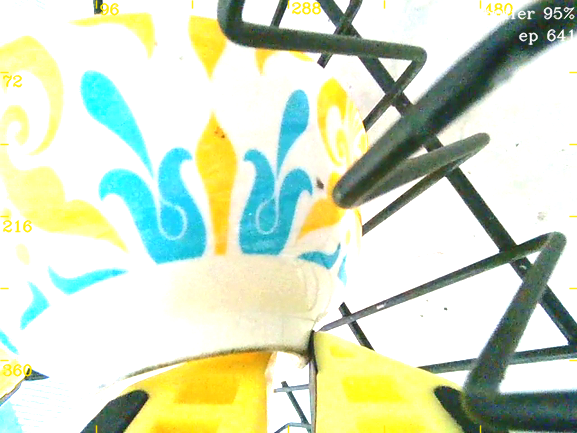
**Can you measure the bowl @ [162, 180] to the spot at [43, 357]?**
46 millimeters

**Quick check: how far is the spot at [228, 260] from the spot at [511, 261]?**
90 millimeters

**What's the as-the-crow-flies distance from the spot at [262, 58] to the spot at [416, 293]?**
114 millimeters

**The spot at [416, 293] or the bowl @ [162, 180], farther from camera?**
The spot at [416, 293]

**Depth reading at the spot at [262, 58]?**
69 millimeters

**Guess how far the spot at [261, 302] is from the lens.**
78 millimeters

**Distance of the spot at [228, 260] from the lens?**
73 millimeters

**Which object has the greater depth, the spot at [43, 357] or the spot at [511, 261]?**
The spot at [511, 261]

